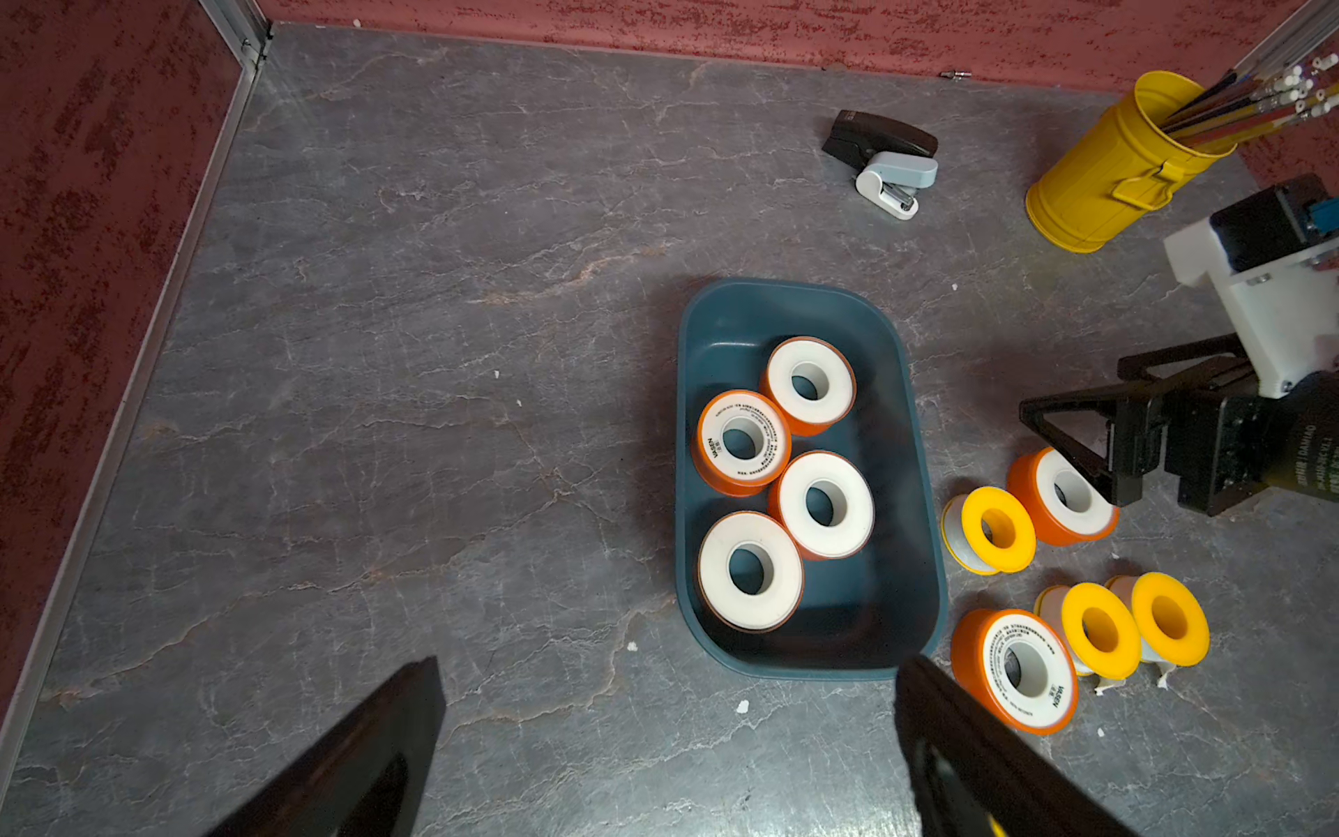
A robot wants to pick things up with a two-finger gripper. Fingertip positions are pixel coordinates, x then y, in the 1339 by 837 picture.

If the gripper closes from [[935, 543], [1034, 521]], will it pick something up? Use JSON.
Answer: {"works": false, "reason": "blocked"}

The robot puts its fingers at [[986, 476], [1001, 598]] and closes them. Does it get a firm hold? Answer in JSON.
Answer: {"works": true}

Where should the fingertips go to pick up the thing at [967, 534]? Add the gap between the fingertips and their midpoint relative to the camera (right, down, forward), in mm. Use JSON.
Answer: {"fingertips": [[960, 480], [1004, 589]], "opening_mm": 79, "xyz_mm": [243, 84, 361]}

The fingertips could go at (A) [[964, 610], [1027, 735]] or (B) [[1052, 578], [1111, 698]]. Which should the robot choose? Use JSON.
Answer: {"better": "B", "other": "off_balance"}

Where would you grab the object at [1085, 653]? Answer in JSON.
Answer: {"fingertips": [[1021, 598], [1118, 712]]}

